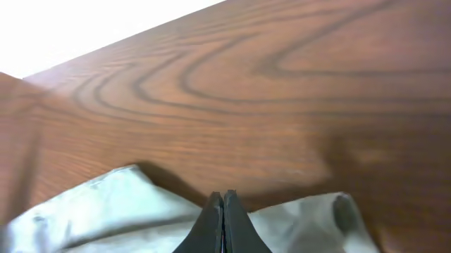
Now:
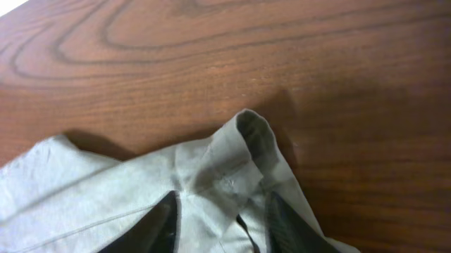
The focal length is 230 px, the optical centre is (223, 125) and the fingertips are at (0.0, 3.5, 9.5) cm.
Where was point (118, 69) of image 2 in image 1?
[195, 114]
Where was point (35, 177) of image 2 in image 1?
[110, 200]
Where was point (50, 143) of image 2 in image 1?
[127, 172]
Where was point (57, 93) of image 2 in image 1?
[134, 126]
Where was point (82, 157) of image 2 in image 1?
[158, 192]
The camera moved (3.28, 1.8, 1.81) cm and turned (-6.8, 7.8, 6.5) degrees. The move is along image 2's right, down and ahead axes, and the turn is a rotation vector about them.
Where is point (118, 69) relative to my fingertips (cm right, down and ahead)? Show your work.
Same point in image 1: (195, 114)
Lens distortion: small
Without the rotation = (195, 114) rotated by (6.8, -7.8, -6.5) degrees = (159, 91)
Disparity in x = 159 - 118 = 41 px
Pixels from centre = 159 - 223 = -64 px
Depth = (focal length * move right - pixels from centre * move ahead) / disparity = (230 * 3.28 - (-64) * 1.81) / 41 = (754.4 - (-115.84)) / 41 = 870.24 / 41 = 21.2 cm
Right of the camera = (x - centre x) * depth / focal length = (118 - 223) * 21.2 / 230 = -9.7 cm
Down from the camera = (y - centre y) * depth / focal length = (69 - 125) * 21.2 / 230 = -5.2 cm
From the fingertips = (right, down, depth) - fingertips = (-9.7, -5.2, 21.2) - (0.0, 3.5, 9.5) = (-9.7, -8.7, 11.7) cm
If I closed now, would that point be between the fingertips? no
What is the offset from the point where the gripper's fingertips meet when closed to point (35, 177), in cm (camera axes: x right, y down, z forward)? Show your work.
Same point in image 1: (110, 200)
Lens distortion: small
Without the rotation = (110, 200) rotated by (6.8, -7.8, -6.5) degrees = (82, 190)
Disparity in x = 82 - 35 = 47 px
Pixels from centre = 82 - 223 = -141 px
Depth = (focal length * move right - pixels from centre * move ahead) / disparity = (230 * 3.28 - (-141) * 1.81) / 47 = (754.4 - (-255.21)) / 47 = 1009.61 / 47 = 21.5 cm
Right of the camera ~ -17.8 cm
Down from the camera ~ 5.0 cm
From the fingertips = (right, down, depth) - fingertips = (-17.8, 5.0, 21.5) - (0.0, 3.5, 9.5) = (-17.8, 1.5, 12.0) cm
If I closed now, would that point be between the fingertips? no
